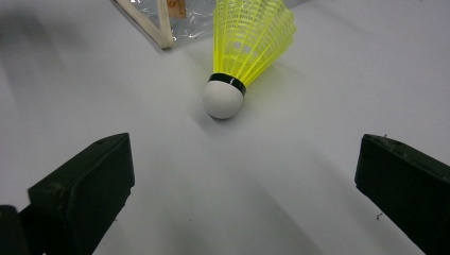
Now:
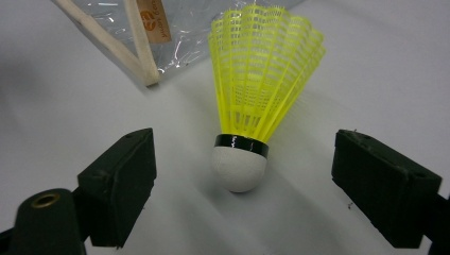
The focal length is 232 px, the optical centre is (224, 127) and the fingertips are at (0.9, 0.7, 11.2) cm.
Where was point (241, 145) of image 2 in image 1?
[225, 79]
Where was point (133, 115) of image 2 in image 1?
[149, 67]
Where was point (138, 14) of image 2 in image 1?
out of view
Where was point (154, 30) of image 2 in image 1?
[174, 7]
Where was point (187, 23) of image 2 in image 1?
[199, 8]
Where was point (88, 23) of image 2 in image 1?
[122, 2]
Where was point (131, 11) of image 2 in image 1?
out of view
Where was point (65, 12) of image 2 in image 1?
out of view
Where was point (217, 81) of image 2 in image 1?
[214, 39]
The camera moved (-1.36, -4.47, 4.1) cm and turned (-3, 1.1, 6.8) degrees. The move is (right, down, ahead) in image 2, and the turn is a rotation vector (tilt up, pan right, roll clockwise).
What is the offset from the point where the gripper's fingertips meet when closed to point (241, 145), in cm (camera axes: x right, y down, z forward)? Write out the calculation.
Match in image 1: (225, 79)
Lens distortion: small
Without the rotation = (225, 79) rotated by (3, -1.1, -6.8) degrees = (214, 67)
Shift in y = 67 - 145 = -78 px
Pixels from centre = 67 - 127 = -60 px
Depth = (focal length * move down - pixels from centre * move ahead) / shift = (232 * (-4.47) - (-60) * 4.1) / (-78) = (-1037.04 - (-246)) / (-78) = -791.04 / (-78) = 10.1 cm
Right of the camera = (x - centre x) * depth / focal length = (241 - 224) * 10.1 / 232 = 0.7 cm
Down from the camera = (y - centre y) * depth / focal length = (145 - 127) * 10.1 / 232 = 0.8 cm
Offset = (right, down, depth) - fingertips = (0.7, 0.8, 10.1) - (0.9, 0.7, 11.2) = (-0.2, 0.1, -1.1) cm
Would the fingertips close on that exact spot? yes
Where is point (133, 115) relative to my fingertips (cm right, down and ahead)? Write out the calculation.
Match in image 1: (149, 67)
Lens distortion: small
Without the rotation = (149, 67) rotated by (3, -1.1, -6.8) degrees = (135, 63)
Shift in y = 63 - 115 = -52 px
Pixels from centre = 63 - 127 = -64 px
Depth = (focal length * move down - pixels from centre * move ahead) / shift = (232 * (-4.47) - (-64) * 4.1) / (-52) = (-1037.04 - (-262.4)) / (-52) = -774.64 / (-52) = 14.9 cm
Right of the camera = (x - centre x) * depth / focal length = (133 - 224) * 14.9 / 232 = -5.8 cm
Down from the camera = (y - centre y) * depth / focal length = (115 - 127) * 14.9 / 232 = -0.8 cm
Offset = (right, down, depth) - fingertips = (-5.8, -0.8, 14.9) - (0.9, 0.7, 11.2) = (-6.7, -1.5, 3.7) cm
Would the fingertips close on that exact spot? no
